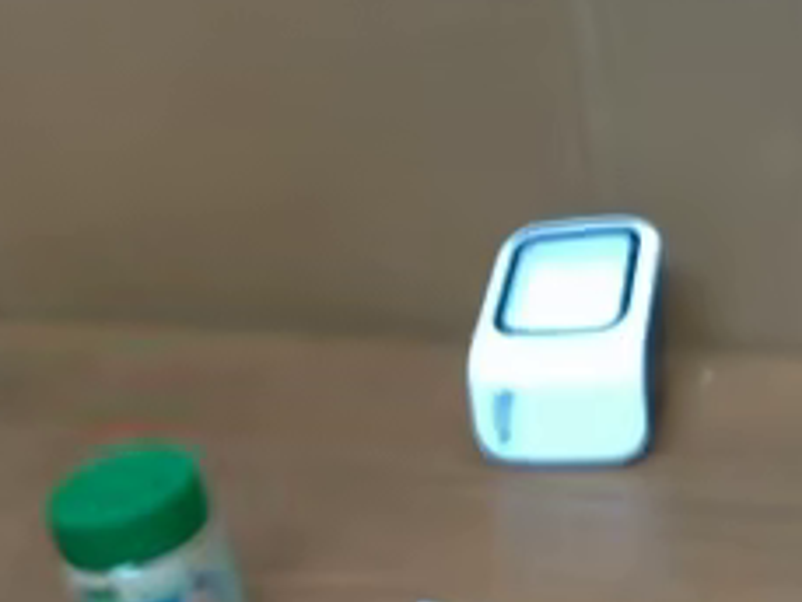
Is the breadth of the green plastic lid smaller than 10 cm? yes
